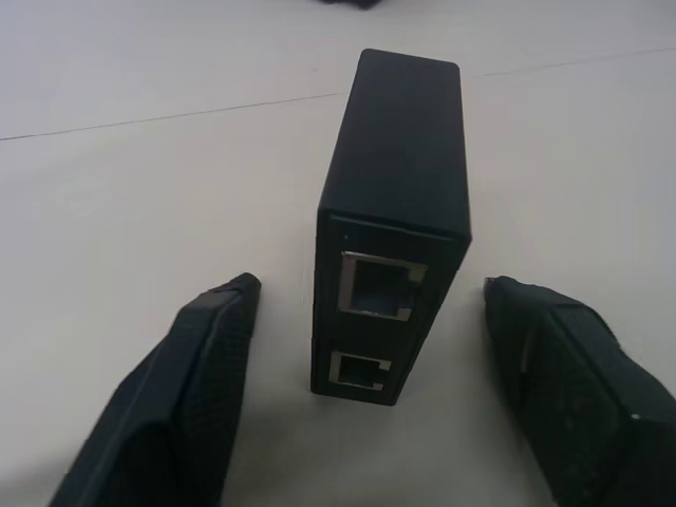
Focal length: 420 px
Query: Guess how far the small black box at (390, 217) is from the lens.
A) 3.7 inches
B) 2.3 inches
Result: B
Query: Range to pixel (327, 400)?
A) 3.5 inches
B) 1.8 inches
Result: A
Query: How far is pixel (391, 313) away from the small black box at (390, 217)?
A) 0.3 inches
B) 1.4 inches
C) 2.9 inches
D) 0.7 inches
Result: D
Query: What's the camera's distance to pixel (330, 417)?
A) 3.5 inches
B) 1.4 inches
C) 2.2 inches
Result: A
Query: Estimate the distance from the camera to pixel (360, 343).
A) 2.9 inches
B) 2.0 inches
Result: A
Query: Judge whether pixel (228, 329) lies more than 5 inches away from the camera.
A) Yes
B) No
Result: B
Query: Depth estimate for pixel (401, 150), please.
A) 5.7 inches
B) 12.2 inches
C) 26.1 inches
D) 2.7 inches
Result: D
